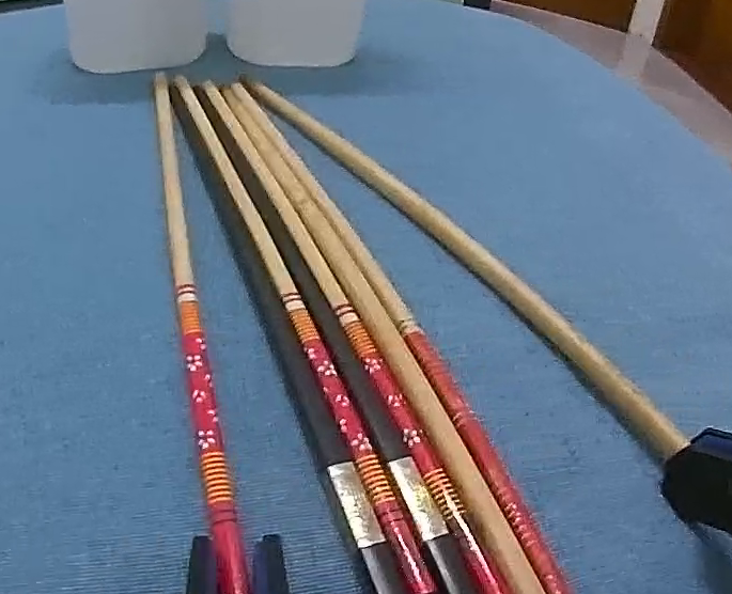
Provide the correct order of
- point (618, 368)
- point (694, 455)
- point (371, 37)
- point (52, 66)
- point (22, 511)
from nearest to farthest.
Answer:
point (22, 511)
point (694, 455)
point (618, 368)
point (52, 66)
point (371, 37)

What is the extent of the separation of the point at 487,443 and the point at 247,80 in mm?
200

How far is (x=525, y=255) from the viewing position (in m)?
0.215

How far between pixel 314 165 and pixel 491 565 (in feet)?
0.510

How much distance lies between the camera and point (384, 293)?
17.9 centimetres

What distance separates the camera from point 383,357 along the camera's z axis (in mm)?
164

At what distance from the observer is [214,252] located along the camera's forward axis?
188 mm

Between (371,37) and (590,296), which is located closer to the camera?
(590,296)

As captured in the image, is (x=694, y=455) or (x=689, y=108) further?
(x=689, y=108)

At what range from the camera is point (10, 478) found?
121 mm

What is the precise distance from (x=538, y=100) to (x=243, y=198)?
19.6cm

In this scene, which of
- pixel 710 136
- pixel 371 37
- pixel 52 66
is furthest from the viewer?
pixel 710 136

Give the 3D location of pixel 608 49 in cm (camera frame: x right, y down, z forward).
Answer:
(100.1, -99.8, 238.0)

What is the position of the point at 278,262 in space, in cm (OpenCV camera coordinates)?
(-2.4, -1.0, 18.2)

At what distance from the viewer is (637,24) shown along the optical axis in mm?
2713

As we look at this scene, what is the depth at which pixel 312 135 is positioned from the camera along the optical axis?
9.73 inches

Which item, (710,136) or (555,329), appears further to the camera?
(710,136)

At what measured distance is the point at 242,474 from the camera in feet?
0.439

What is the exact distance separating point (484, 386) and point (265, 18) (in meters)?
0.206

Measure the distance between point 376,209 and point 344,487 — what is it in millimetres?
111

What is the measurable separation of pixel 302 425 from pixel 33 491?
0.204 ft

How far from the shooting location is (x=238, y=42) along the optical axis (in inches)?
11.60

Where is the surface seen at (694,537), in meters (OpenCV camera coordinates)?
(0.086, 0.056, 0.144)
